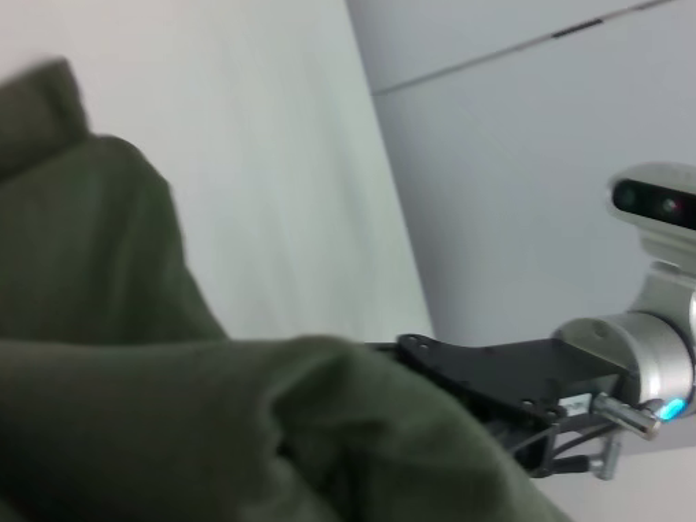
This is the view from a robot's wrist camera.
| the spot at pixel <185, 277> camera range | 39 cm |
| the spot at pixel <488, 102> observed depth | 74 cm |
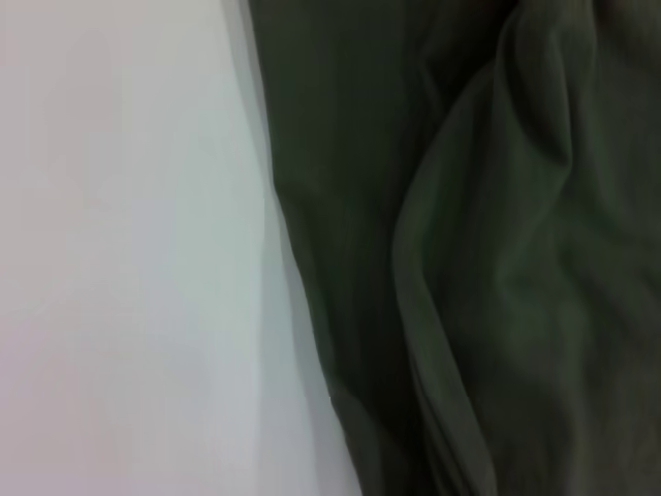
| the spot at pixel <175, 89> camera range | 22 cm |
| the spot at pixel <326, 165> observed depth | 23 cm |
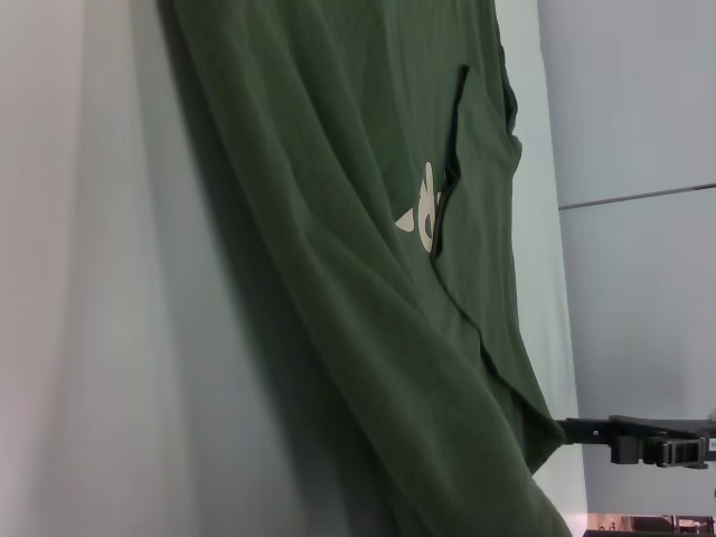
| the spot at pixel <195, 149> camera range | 19 cm |
| the spot at pixel <189, 498> observed depth | 17 cm |
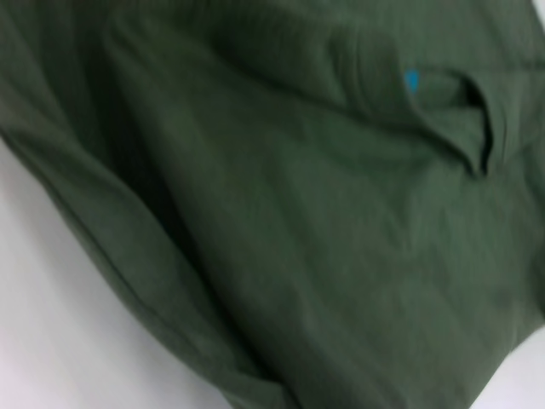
| the spot at pixel <542, 93> camera range | 44 cm |
| the spot at pixel <536, 123> observed depth | 42 cm |
